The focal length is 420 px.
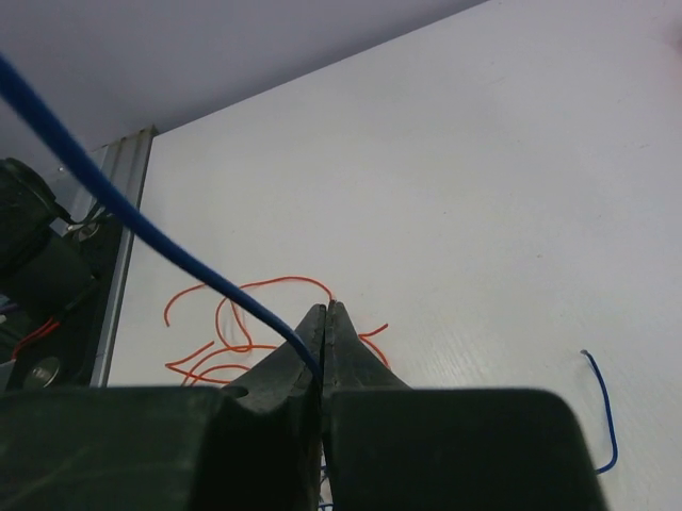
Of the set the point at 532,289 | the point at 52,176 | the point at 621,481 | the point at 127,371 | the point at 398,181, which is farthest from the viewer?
the point at 52,176

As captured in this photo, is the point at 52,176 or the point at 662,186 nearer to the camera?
the point at 662,186

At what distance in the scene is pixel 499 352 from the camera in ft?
0.775

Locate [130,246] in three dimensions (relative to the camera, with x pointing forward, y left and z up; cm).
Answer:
(41.3, 21.0, 1.2)

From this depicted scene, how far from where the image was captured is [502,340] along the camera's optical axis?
240 millimetres

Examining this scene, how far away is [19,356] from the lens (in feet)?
1.147

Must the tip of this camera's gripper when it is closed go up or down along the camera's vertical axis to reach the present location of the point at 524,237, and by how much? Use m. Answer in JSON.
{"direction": "up", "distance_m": 0.033}

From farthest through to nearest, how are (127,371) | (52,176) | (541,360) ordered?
1. (52,176)
2. (127,371)
3. (541,360)

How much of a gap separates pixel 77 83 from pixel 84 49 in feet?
0.150

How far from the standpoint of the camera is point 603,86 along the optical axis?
1.148 feet

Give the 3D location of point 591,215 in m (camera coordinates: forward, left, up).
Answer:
(0.274, -0.163, 0.028)

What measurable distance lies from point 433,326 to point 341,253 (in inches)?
3.74

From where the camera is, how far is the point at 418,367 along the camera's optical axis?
24.5 centimetres

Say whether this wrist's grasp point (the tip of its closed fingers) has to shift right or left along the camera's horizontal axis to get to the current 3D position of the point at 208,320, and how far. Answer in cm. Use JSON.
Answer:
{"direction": "left", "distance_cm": 9.7}

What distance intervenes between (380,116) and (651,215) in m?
0.253

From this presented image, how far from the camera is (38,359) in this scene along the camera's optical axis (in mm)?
340

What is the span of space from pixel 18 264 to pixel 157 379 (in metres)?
0.140

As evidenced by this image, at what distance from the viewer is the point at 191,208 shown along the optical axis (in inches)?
16.68

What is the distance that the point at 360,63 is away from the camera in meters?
0.512

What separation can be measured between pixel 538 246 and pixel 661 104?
165 mm

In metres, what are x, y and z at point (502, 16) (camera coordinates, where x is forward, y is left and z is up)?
(0.478, -0.183, 0.278)

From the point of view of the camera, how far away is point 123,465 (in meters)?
0.030

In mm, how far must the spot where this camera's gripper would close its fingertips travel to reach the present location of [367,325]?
129

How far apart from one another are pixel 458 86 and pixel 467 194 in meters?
0.156

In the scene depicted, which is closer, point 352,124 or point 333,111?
point 352,124

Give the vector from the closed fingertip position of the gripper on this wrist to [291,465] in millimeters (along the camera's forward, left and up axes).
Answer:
(-93, 2, -8)

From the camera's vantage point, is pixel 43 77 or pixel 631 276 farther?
pixel 43 77
